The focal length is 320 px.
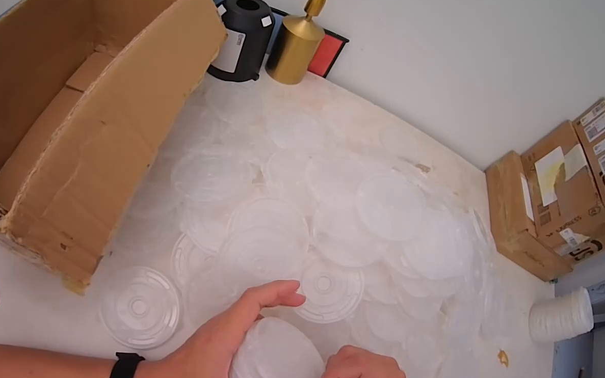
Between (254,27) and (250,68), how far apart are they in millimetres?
79

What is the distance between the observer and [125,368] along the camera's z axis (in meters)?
0.204

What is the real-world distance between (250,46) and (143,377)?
422 mm

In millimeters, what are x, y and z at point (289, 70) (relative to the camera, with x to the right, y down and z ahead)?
(-18, -197, 495)

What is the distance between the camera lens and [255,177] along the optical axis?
33.7cm

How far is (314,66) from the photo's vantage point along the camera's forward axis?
537mm

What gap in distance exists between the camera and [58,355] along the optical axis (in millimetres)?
185

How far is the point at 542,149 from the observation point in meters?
0.510

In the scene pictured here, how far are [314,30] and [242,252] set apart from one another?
349 mm

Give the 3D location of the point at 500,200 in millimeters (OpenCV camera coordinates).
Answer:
(403, 17, 546)

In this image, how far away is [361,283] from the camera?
323 mm

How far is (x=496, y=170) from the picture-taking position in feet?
1.941

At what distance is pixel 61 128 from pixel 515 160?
720 millimetres

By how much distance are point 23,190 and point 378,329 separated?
374mm

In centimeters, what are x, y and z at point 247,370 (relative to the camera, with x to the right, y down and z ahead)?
(-4.0, 13.8, 20.8)

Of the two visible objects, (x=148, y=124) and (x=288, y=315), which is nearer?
(x=148, y=124)

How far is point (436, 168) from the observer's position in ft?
1.836

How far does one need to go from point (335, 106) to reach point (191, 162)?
0.287m

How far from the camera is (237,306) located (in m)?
0.240
